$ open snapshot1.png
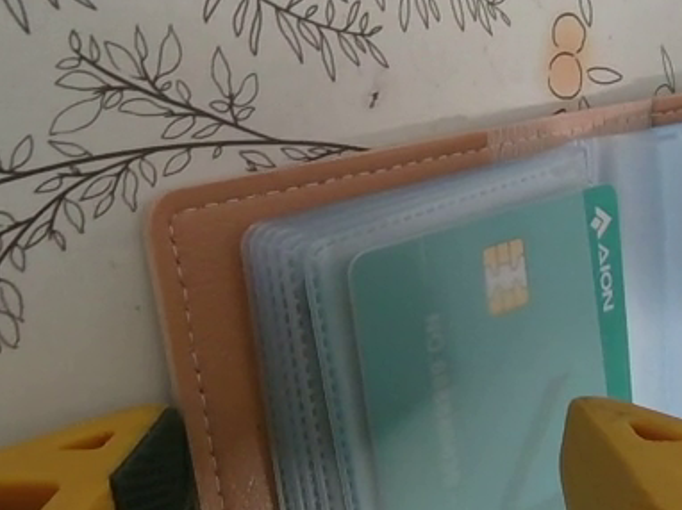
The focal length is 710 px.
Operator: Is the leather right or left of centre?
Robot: Left.
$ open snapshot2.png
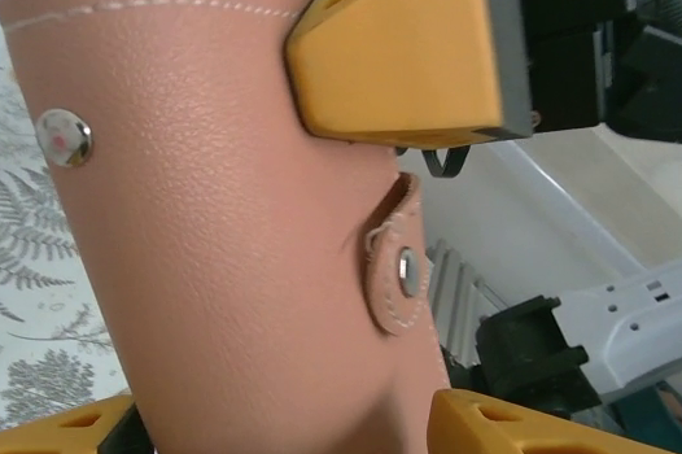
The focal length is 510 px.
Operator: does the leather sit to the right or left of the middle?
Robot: Left.
